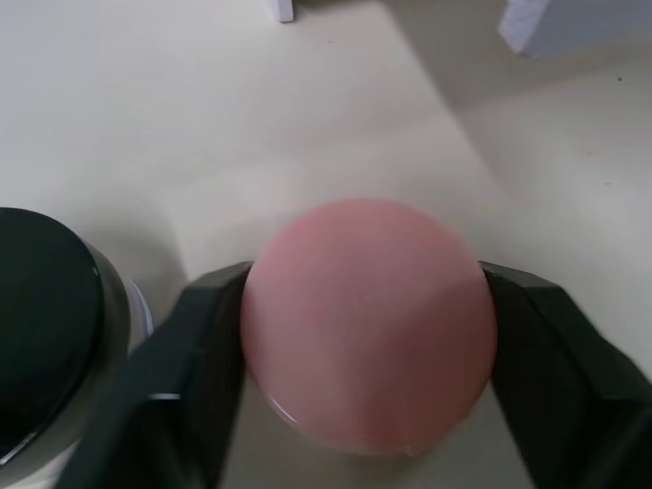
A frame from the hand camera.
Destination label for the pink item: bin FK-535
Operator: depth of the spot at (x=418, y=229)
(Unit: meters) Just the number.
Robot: 0.093
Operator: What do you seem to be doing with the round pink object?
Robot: Gripping it
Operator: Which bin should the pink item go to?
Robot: Bin FK-535
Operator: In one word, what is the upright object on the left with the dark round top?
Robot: Container
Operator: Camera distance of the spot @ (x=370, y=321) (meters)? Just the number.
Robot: 0.081
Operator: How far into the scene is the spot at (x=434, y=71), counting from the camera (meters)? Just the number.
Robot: 0.135
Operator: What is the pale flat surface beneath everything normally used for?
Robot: It is used for setting things down on.
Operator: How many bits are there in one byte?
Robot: Eight bits
